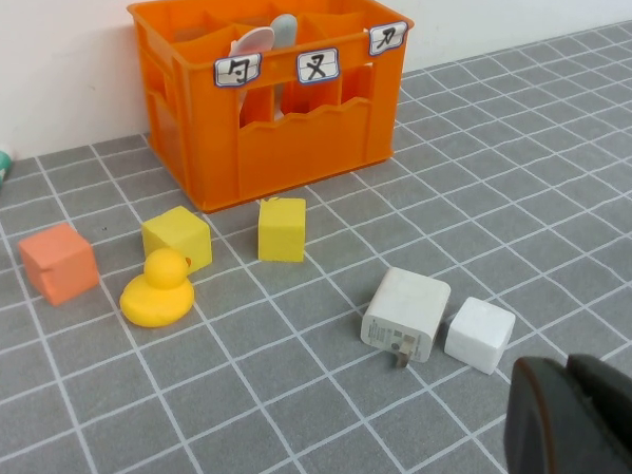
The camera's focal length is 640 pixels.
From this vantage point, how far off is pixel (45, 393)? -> 39.9 centimeters.
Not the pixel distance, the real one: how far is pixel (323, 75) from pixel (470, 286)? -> 20.0 centimeters.
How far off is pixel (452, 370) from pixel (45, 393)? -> 25.7 centimeters.
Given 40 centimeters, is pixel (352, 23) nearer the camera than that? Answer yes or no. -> No.
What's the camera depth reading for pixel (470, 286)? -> 47.4 centimeters.
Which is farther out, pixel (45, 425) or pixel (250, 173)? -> Pixel (250, 173).
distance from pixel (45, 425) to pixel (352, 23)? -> 40.8 centimeters.
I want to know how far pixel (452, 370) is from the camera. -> 41.1 centimeters.
